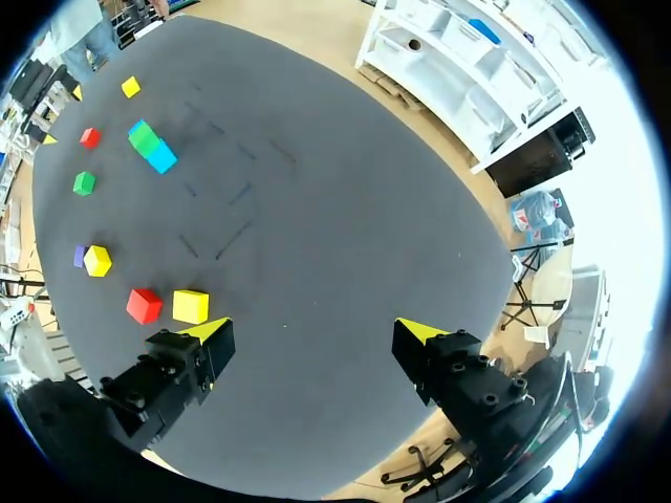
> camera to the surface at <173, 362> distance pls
56 millimetres.
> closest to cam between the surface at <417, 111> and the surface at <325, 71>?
The surface at <325, 71>.
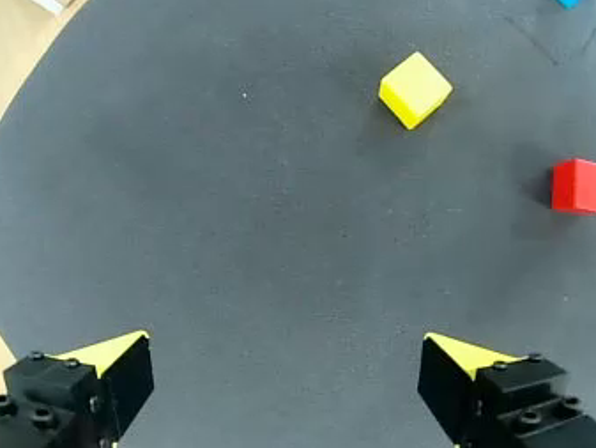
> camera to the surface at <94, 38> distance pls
253 millimetres.
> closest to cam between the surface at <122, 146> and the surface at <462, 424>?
The surface at <462, 424>.
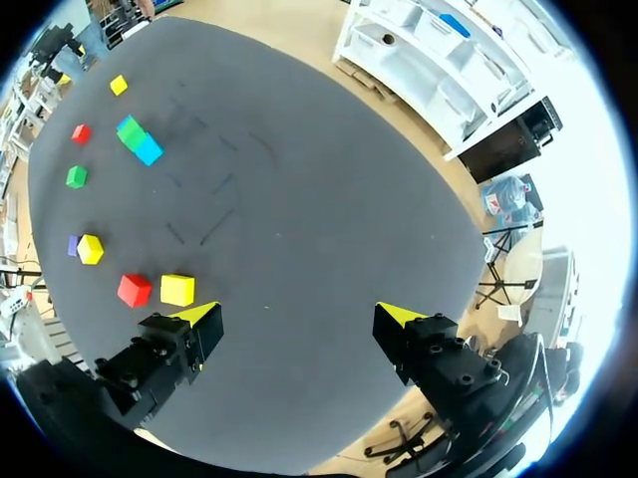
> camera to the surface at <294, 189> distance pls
254 millimetres.
